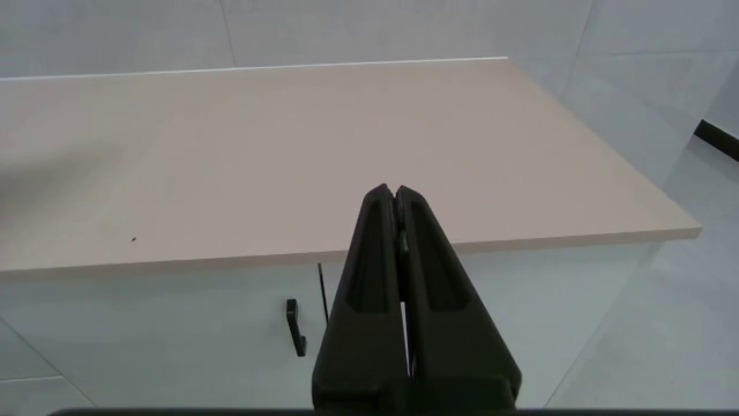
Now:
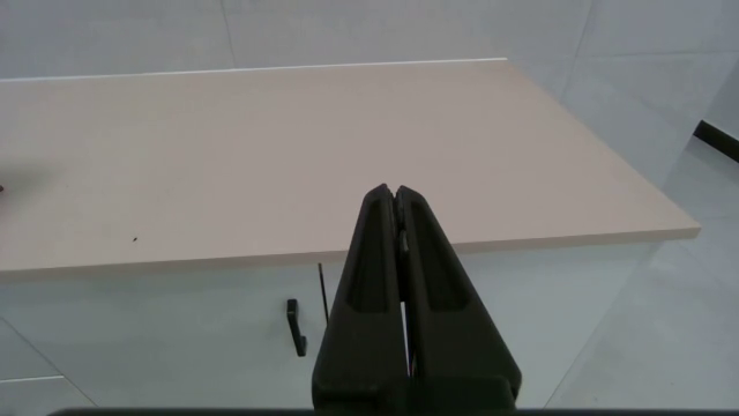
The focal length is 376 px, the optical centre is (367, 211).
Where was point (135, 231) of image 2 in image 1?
[134, 232]
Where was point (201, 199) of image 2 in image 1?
[200, 199]
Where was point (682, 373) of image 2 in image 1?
[683, 374]
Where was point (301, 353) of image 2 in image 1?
[301, 353]
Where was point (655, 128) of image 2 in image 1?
[656, 128]
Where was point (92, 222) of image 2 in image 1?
[92, 222]
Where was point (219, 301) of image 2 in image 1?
[219, 301]
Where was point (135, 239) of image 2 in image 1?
[134, 239]
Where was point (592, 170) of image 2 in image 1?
[593, 170]
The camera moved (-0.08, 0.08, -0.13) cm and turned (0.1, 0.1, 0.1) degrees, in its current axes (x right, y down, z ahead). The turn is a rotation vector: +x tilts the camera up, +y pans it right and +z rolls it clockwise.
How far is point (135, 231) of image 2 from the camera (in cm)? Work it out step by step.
In image 1: (134, 232)
Lens distortion: small
Corrected for the turn = (134, 232) rotated by (-0.1, -0.1, -0.1) degrees = (133, 233)
Disparity in x = 133 − 135 = -2 px, too small to triangulate
Estimated depth ≈ 42.5 cm
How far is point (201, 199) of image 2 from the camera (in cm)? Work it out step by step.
In image 1: (200, 199)
Lens distortion: small
Corrected for the turn = (200, 199) rotated by (-0.1, -0.1, -0.1) degrees = (199, 200)
Disparity in x = 199 − 201 = -2 px, too small to triangulate
Estimated depth ≈ 46.9 cm
